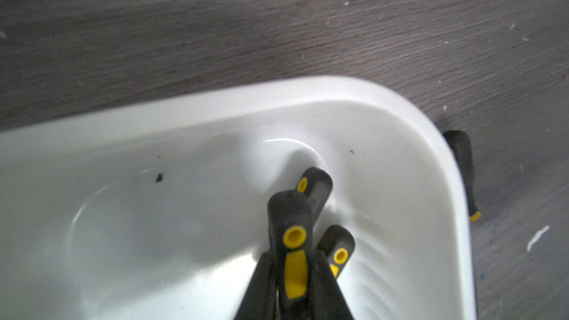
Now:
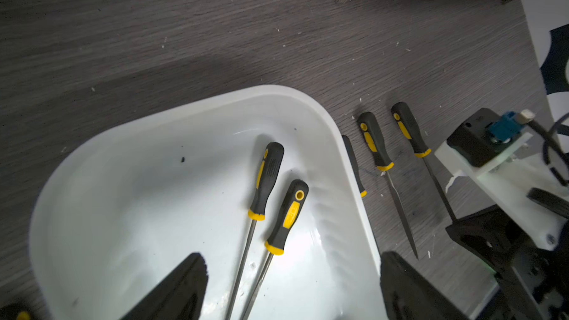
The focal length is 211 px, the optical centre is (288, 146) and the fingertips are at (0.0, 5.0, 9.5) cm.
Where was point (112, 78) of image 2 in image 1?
[39, 19]
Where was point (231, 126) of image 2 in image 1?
[247, 134]
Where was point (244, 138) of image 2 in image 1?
[268, 153]
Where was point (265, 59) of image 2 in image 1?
[313, 23]
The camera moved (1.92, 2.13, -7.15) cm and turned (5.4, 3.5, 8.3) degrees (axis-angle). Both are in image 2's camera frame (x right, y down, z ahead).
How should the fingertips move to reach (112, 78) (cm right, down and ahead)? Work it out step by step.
Same point in image 1: (39, 19)
Lens distortion: small
With the camera's turn undone = (39, 19) rotated by (-5.4, -3.5, -8.3) degrees = (3, 74)
Parallax in x = 3 - 112 = -109 px
Pixels from centre = 3 - 288 = -285 px
Depth = (focal length · move right - pixels from centre · move ahead) / parallax = (211 · 1.92 - (-285) · (-7.15)) / (-109) = (405.12 - 2037.75) / (-109) = -1632.63 / (-109) = 15.0 cm
Right of the camera ≈ -12.6 cm
Down from the camera ≈ -4.5 cm
Offset = (right, down, depth) - fingertips = (-12.6, -4.5, 15.0) - (0.0, 5.0, 9.5) = (-12.6, -9.5, 5.5) cm
Is that point where the fingertips would close? no
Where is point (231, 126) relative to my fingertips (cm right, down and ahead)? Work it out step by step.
Same point in image 1: (247, 134)
Lens distortion: small
With the camera's turn undone = (247, 134) rotated by (-5.4, -3.5, -8.3) degrees = (234, 161)
Parallax in y = 161 - 126 = 35 px
Pixels from centre = 161 - 146 = 15 px
Depth = (focal length · move down - pixels from centre · move ahead) / parallax = (211 · 2.13 - 15 · (-7.15)) / 35 = (449.43 - (-107.25)) / 35 = 556.68 / 35 = 15.9 cm
Right of the camera = (x - centre x) · depth / focal length = (231 - 288) · 15.9 / 211 = -4.3 cm
Down from the camera = (y - centre y) · depth / focal length = (126 - 146) · 15.9 / 211 = -1.5 cm
Offset = (right, down, depth) - fingertips = (-4.3, -1.5, 15.9) - (0.0, 5.0, 9.5) = (-4.3, -6.5, 6.4) cm
Is that point where the fingertips would close? no
